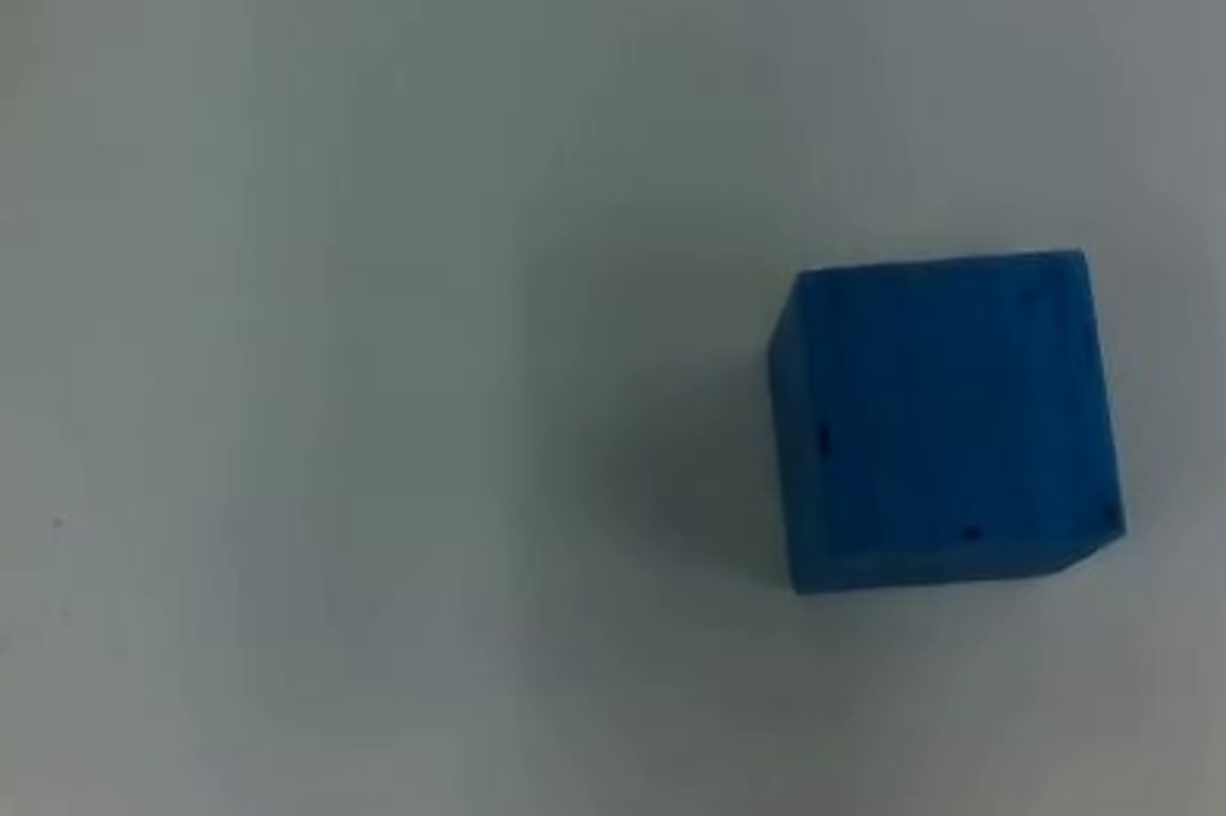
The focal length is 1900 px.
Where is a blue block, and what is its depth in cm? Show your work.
Location: (942, 425)
Edge pixels: (777, 436), (1108, 406)
Apparent size = √((1108 − 777)² + (436 − 406)²) = 332 px
Real size ≈ 5.8 cm
Depth = focal length × real size / apparent size = 1900 × 5.8 / 332 = 33.2 cm
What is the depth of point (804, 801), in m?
0.356
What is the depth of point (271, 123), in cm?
38.7
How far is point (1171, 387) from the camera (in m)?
0.367
